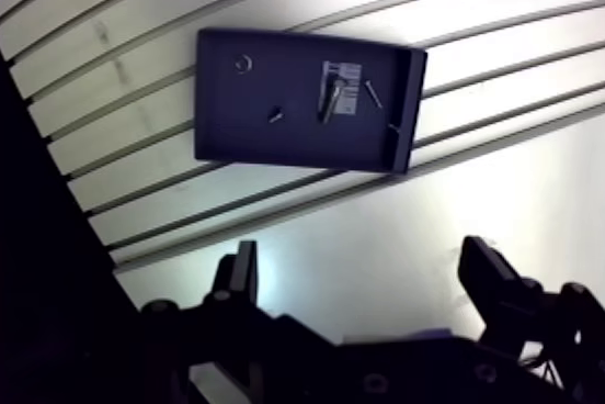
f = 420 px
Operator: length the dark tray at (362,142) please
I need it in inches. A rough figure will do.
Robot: 8 inches
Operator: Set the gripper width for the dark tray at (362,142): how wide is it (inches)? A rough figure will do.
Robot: 5 inches
